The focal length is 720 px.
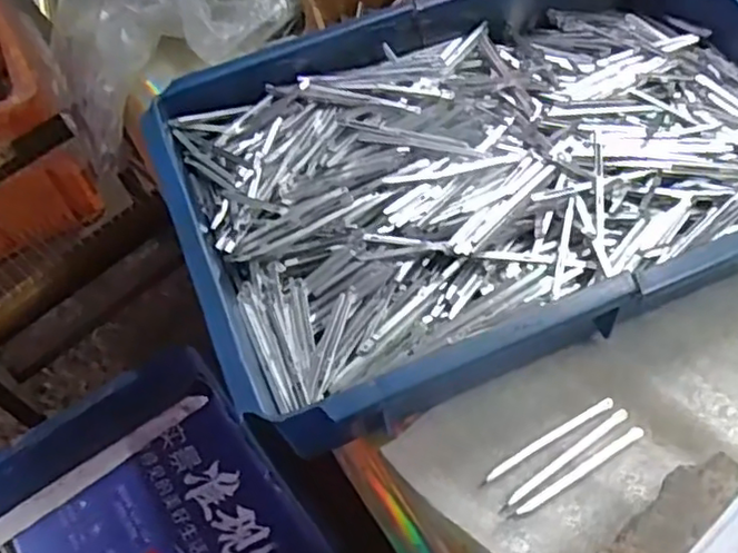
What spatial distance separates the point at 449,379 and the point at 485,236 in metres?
0.090

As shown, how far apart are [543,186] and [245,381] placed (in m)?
0.219

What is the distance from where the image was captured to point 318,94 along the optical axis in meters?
0.508

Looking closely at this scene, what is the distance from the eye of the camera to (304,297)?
0.439 m

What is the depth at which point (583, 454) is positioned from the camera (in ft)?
1.327

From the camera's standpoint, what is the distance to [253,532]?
664 mm

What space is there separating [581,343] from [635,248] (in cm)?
6.7

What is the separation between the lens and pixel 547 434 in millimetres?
414

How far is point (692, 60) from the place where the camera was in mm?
506

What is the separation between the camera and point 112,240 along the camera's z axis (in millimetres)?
850

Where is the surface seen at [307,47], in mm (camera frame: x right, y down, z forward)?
(-43, -163, 518)

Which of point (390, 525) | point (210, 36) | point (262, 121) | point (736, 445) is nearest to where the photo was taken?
point (736, 445)

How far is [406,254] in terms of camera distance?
44.8 cm

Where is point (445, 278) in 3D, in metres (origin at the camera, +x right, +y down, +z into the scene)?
(0.049, 0.002, 0.451)

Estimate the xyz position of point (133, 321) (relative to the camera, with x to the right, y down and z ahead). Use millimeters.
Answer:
(-350, 67, 1096)

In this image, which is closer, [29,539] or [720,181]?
[720,181]

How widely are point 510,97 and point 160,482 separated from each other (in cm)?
47.8

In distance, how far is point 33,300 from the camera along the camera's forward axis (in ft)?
2.592

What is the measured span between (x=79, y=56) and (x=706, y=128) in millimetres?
533

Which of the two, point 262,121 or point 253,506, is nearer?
point 262,121

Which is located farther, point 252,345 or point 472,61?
point 472,61

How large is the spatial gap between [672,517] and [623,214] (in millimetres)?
192

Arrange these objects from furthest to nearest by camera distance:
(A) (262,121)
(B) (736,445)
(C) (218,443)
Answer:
(C) (218,443) → (A) (262,121) → (B) (736,445)
